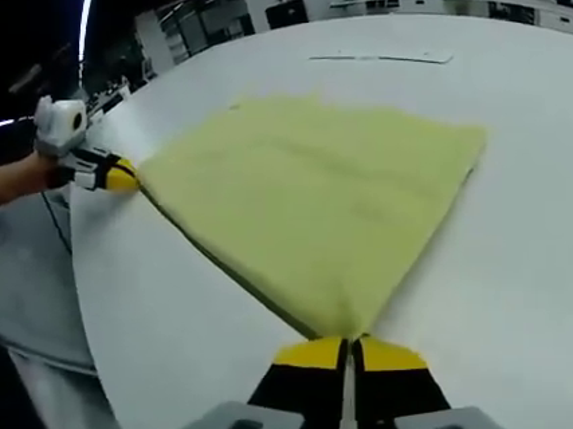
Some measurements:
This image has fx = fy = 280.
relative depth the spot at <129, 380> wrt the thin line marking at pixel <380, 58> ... -263 millimeters
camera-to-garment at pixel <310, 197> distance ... 196 millimeters
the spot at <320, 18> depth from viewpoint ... 2361 millimeters
